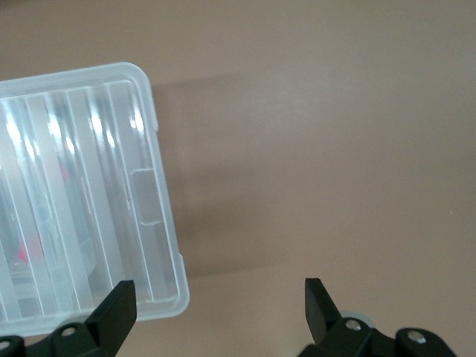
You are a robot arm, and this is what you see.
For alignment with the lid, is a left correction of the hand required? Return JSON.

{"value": true}

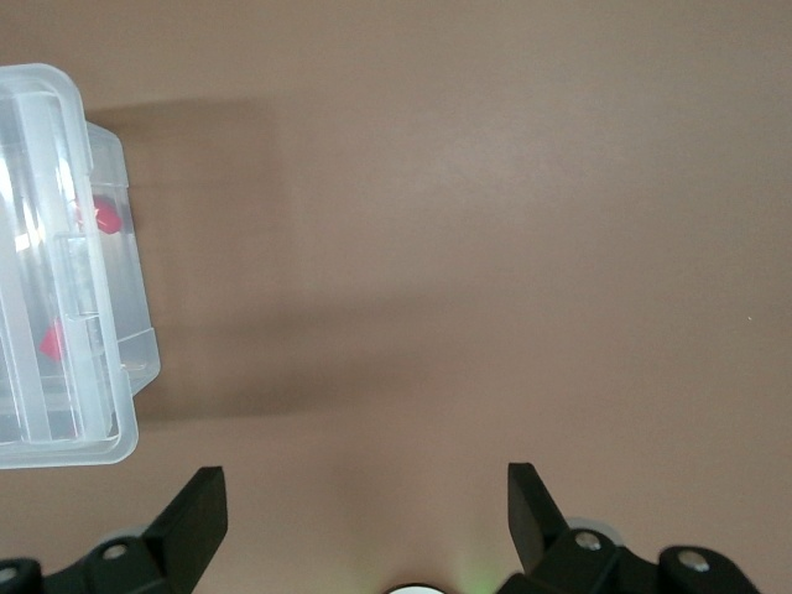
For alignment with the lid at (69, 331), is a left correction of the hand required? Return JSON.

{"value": true}

